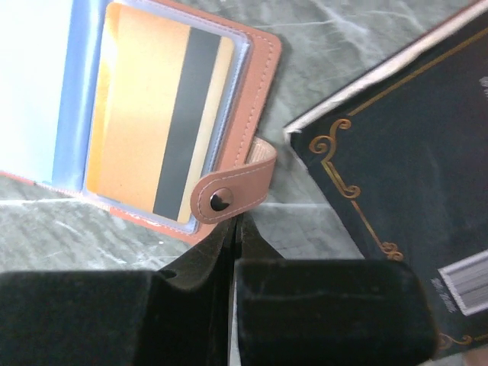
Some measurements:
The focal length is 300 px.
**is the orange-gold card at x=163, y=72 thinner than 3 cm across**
No.

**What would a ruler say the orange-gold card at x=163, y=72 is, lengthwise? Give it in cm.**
8.8

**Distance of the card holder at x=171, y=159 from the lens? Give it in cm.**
13.9

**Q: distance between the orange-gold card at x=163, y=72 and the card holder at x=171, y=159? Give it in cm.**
3.8

